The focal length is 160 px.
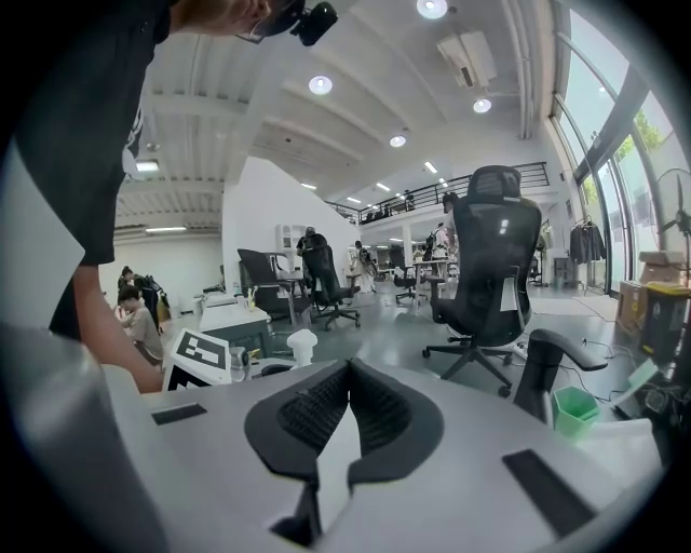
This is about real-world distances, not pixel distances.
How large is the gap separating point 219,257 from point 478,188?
648.9 centimetres

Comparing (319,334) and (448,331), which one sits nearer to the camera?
(448,331)

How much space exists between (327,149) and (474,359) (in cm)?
803.1

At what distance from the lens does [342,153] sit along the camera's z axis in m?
6.223

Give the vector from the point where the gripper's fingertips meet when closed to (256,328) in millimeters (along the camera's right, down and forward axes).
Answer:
(-585, 256, 831)

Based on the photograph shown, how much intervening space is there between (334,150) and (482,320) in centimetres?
792.6

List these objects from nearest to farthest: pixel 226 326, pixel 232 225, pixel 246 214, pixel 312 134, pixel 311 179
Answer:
pixel 226 326
pixel 232 225
pixel 246 214
pixel 312 134
pixel 311 179

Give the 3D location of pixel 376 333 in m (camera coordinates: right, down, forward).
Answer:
(0.300, 0.607, 1.818)

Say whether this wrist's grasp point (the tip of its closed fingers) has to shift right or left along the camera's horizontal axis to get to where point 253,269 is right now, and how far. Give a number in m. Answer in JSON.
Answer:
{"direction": "left", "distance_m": 0.917}

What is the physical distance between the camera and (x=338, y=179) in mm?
7359

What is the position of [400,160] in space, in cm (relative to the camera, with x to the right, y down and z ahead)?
(201.1, -482.1, 562.6)

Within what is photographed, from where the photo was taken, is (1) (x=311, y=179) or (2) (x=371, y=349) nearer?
(2) (x=371, y=349)

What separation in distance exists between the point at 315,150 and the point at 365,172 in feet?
7.698

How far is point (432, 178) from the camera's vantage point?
575.7cm

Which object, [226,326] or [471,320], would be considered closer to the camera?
[471,320]

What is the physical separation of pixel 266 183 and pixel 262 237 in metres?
1.375

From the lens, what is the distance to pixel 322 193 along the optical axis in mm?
7987

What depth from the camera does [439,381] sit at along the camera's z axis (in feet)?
0.236

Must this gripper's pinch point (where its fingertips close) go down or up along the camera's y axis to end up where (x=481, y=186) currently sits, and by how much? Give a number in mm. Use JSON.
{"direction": "up", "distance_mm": 499}

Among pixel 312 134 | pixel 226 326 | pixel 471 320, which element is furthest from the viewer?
pixel 312 134

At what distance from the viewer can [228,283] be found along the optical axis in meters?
2.539

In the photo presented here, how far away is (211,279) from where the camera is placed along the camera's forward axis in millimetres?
4497

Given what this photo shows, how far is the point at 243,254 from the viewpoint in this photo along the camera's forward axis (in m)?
1.367

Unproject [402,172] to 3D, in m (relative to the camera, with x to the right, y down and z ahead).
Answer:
(2.183, -4.519, 6.010)

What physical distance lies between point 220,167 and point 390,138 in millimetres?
6240

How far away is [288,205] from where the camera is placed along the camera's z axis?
12.754 feet

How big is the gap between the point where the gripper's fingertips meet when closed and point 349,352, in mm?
1454
